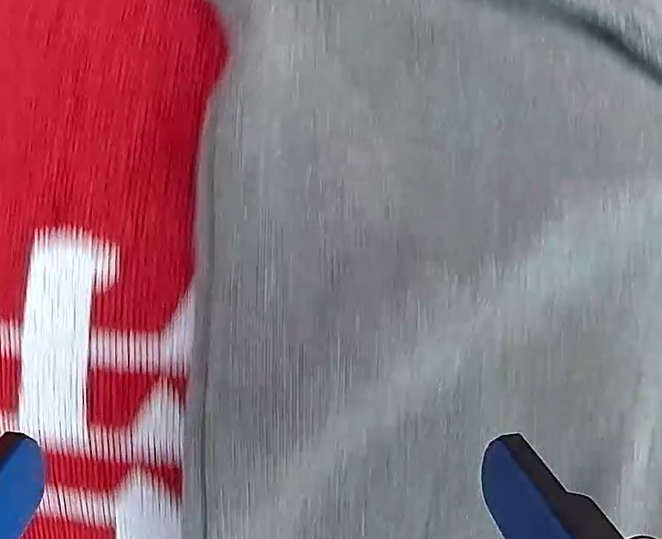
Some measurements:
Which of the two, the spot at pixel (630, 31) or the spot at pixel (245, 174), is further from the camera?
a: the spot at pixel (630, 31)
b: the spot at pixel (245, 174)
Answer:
a
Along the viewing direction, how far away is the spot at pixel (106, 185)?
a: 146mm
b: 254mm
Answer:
a
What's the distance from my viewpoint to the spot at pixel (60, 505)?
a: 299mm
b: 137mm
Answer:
b
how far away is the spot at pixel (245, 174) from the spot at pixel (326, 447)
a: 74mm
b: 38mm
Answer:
a
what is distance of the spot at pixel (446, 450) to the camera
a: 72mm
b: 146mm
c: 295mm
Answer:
b
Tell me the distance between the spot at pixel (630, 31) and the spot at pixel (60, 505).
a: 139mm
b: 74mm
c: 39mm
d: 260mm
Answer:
d
